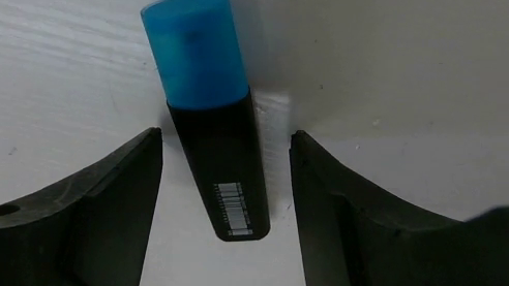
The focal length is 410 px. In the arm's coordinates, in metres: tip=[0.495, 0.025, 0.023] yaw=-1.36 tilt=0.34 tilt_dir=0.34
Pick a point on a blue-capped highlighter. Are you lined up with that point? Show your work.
Blue-capped highlighter: pixel (212, 109)
Spot straight below the gripper: (225, 137)
Gap right in the picture ≈ -0.002 m
Gap up in the picture ≈ 0.023 m
Picture right, in the arm's axes = (cos(yaw), sin(yaw)) = (cos(-1.36), sin(-1.36)) = (0.209, -0.978)
Picture up, in the arm's axes = (-sin(yaw), cos(yaw)) = (0.978, 0.209)
Move = gap right × picture right + gap up × picture up = -0.002 × (0.209, -0.978) + 0.023 × (0.978, 0.209) = (0.022, 0.007) m
Target = tip + move = (0.495, 0.025) + (0.022, 0.007) = (0.517, 0.032) m
Distance to move = √(0.022² + 0.007²) = 0.023 m
Lined up (within 0.02 m)? 0.023 ≥ 0.02, so no
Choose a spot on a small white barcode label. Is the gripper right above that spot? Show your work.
Small white barcode label: pixel (232, 204)
Spot straight below the gripper: (225, 137)
Gap right in the picture ≈ 0.003 m
Gap up in the picture ≈ -0.024 m
Picture right, in the arm's axes = (cos(yaw), sin(yaw)) = (cos(-1.36), sin(-1.36)) = (0.209, -0.978)
Picture up, in the arm's axes = (-sin(yaw), cos(yaw)) = (0.978, 0.209)
Move = gap right × picture right + gap up × picture up = 0.003 × (0.209, -0.978) + (-0.024) × (0.978, 0.209) = (-0.023, -0.008) m
Target = tip + move = (0.495, 0.025) + (-0.023, -0.008) = (0.472, 0.017) m
Distance to move = √((-0.023)² + (-0.008)²) = 0.024 m
Lined up (within 0.02 m)? 0.024 ≥ 0.02, so no
